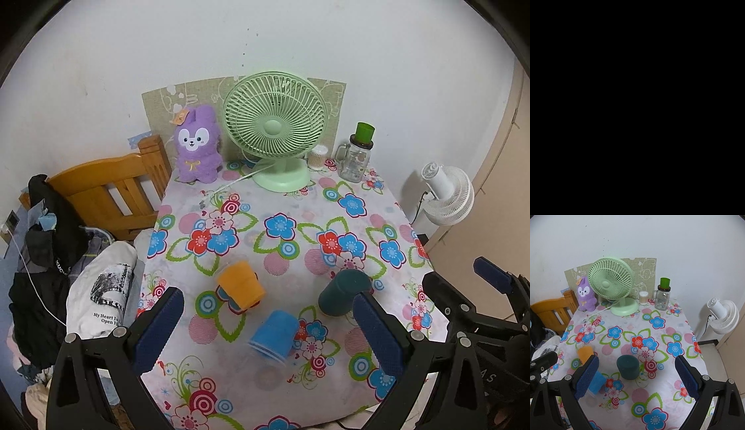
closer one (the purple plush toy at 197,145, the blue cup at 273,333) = the blue cup
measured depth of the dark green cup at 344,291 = 27.1 cm
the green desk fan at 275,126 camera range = 35.3 cm
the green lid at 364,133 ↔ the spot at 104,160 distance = 82.0 cm
